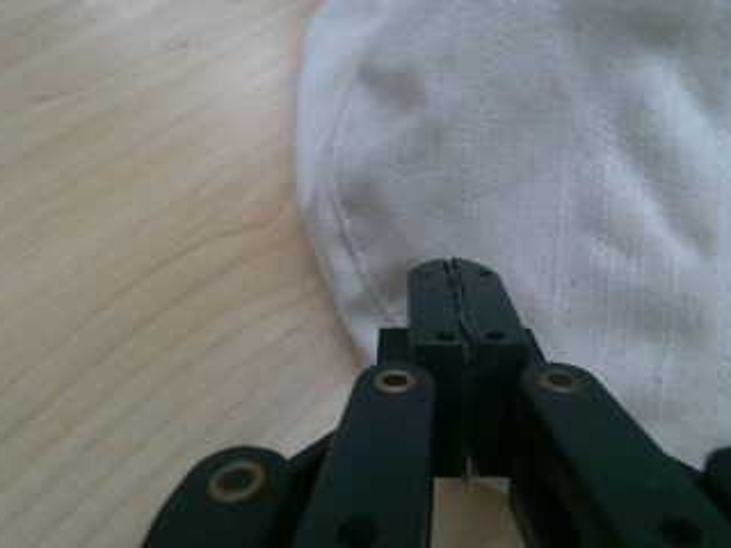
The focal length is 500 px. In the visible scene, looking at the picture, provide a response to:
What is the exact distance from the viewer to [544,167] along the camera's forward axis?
122mm

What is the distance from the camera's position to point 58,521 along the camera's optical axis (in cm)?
11.8

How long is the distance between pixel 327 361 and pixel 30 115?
15.2 cm

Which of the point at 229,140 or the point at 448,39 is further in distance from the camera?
the point at 229,140

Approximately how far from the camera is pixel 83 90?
0.20 m

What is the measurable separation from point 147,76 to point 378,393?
0.18m

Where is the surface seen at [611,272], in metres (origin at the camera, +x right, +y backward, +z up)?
(0.056, -0.109, 0.000)

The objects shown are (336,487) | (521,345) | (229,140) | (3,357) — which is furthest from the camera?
(229,140)

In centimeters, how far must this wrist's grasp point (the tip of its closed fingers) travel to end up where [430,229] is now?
2.1

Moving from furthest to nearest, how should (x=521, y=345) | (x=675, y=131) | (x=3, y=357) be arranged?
(x=3, y=357) → (x=675, y=131) → (x=521, y=345)

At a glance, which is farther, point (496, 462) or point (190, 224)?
point (190, 224)

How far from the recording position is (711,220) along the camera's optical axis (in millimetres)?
107

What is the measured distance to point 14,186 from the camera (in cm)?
17.3

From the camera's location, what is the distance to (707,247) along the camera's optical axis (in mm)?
105

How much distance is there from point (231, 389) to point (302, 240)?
49mm

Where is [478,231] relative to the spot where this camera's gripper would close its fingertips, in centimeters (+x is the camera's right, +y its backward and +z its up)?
(1.1, -1.3, 1.3)

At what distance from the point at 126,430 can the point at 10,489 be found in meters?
0.03

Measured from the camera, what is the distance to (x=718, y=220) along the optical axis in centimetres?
10.7

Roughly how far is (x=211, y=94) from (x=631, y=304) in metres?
0.17

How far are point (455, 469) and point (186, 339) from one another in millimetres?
89

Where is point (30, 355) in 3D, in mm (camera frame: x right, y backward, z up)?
(-91, -141, -22)

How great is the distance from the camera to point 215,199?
6.54 inches

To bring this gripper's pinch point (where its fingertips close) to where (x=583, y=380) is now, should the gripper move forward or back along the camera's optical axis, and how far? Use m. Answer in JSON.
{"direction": "back", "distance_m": 0.040}

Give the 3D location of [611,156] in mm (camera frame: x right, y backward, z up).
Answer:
(59, -116, 28)

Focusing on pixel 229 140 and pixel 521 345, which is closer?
pixel 521 345

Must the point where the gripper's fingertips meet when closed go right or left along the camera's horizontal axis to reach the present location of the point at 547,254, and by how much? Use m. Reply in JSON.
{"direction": "right", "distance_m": 0.026}

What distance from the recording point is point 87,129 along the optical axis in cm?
18.6
